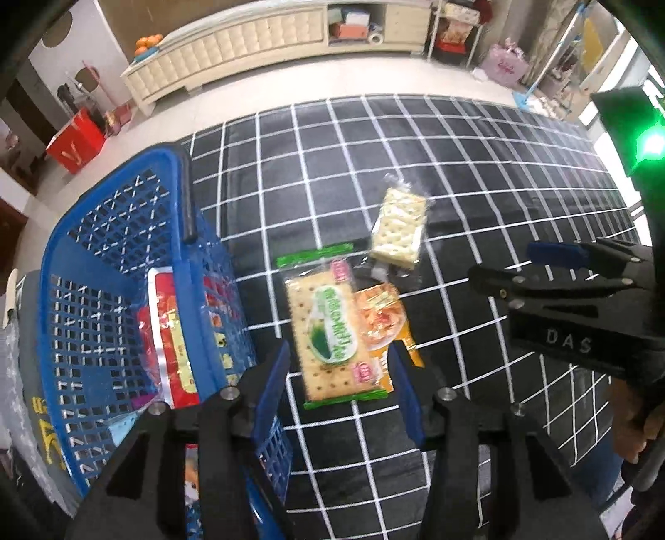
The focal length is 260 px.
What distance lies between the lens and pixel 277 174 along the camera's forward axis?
9.97 inches

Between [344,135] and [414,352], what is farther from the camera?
[344,135]

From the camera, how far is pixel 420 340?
20.2 cm

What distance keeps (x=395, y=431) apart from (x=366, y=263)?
0.148m

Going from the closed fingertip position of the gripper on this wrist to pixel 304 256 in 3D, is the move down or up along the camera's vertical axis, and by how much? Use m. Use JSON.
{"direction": "up", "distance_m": 0.055}

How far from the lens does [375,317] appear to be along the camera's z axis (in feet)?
0.660

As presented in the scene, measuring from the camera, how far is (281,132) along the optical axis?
0.274m

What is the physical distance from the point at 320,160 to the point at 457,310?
0.681ft

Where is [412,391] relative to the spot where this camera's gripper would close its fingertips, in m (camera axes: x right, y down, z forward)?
(0.028, 0.006, -0.049)

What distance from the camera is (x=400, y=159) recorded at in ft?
0.843

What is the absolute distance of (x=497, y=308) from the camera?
20.7cm

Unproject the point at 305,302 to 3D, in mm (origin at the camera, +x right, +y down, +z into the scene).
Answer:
(-25, 19, 203)

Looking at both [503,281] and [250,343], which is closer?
[503,281]

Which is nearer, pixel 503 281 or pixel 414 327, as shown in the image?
pixel 503 281

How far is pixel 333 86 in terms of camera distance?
0.931m

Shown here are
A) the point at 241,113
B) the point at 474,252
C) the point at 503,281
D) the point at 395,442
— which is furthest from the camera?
the point at 241,113

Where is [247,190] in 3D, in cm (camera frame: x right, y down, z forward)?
(-9.5, -9.5, 24.9)

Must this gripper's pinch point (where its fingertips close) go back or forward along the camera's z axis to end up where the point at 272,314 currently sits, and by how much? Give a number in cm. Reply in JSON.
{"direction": "forward", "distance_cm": 8.1}

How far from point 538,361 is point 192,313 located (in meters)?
0.293

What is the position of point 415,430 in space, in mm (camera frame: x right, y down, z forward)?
(26, 50, 70)

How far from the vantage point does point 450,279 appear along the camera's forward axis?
0.217 meters

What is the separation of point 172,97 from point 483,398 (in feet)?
6.077

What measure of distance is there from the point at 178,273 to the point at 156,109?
170.2 cm

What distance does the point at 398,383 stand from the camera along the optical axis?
0.098 metres

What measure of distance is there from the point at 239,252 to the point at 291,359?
0.110 m

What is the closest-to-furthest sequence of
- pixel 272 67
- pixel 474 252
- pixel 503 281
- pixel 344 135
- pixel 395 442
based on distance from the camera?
pixel 503 281 < pixel 395 442 < pixel 474 252 < pixel 344 135 < pixel 272 67

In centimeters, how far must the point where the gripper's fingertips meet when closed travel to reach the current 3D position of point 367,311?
7.6
